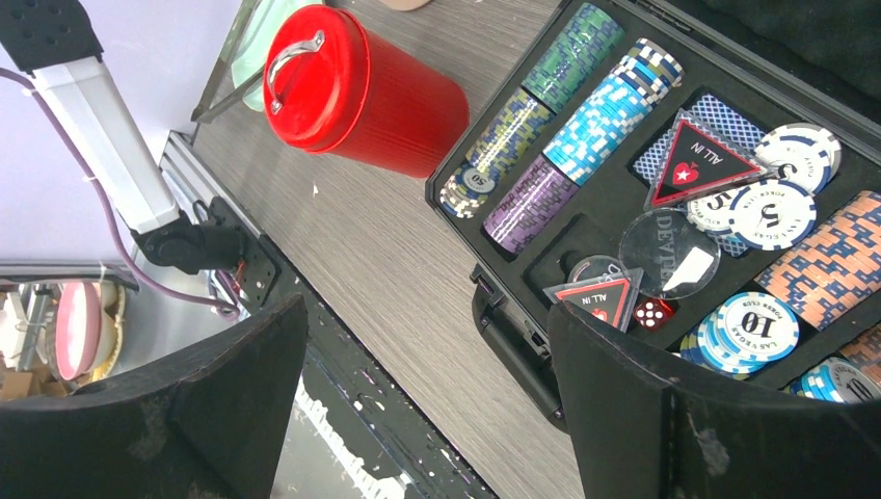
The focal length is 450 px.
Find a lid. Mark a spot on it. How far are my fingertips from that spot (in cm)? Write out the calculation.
Where the fingertips would meet: at (425, 309), depth: about 14.9 cm
Lid: at (316, 77), depth: about 32.6 cm
Ahead = object depth - fingertip depth = 32.6 - 14.9 = 17.7 cm
Right of the fingertips: about -8.3 cm
Down from the fingertips: about -14.7 cm
Straight-line distance = sqrt(ahead^2 + right^2 + down^2) = sqrt(17.7^2 + (-8.3)^2 + (-14.7)^2) = 24.5 cm
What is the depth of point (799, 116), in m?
0.25
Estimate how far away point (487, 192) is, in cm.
36.5
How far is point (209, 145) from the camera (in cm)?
72.4
